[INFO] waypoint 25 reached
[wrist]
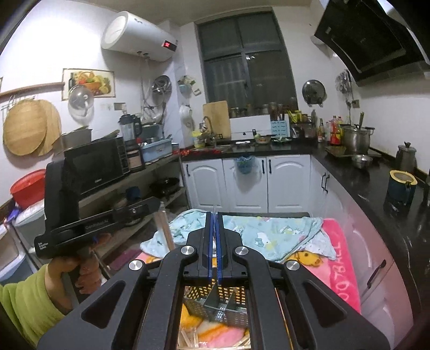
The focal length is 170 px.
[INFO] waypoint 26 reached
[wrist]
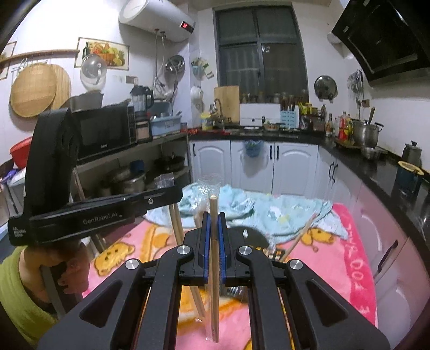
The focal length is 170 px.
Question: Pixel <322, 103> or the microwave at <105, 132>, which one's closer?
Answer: I'd say the microwave at <105, 132>.

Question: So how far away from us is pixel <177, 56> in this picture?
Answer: Looks like 1500 mm.

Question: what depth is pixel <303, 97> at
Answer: About 1560 mm.

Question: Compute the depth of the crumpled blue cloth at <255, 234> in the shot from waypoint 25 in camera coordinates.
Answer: About 588 mm from the camera.

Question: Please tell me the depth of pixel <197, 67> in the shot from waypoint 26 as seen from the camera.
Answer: About 1713 mm from the camera.

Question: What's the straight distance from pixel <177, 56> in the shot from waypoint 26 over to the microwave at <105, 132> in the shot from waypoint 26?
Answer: I get 1365 mm.

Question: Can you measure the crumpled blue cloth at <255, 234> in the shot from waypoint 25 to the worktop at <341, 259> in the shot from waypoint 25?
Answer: Just about 350 mm.

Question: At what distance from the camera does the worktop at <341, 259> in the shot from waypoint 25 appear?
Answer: 382 mm, roughly.

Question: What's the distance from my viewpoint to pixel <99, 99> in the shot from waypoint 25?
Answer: It's roughly 1072 mm from the lens.

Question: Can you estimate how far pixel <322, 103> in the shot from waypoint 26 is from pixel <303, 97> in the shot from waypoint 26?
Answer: Straight line: 244 mm.

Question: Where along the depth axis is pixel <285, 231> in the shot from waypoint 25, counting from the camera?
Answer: Around 592 mm.

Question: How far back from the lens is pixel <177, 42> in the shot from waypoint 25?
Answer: Depth: 1435 mm.

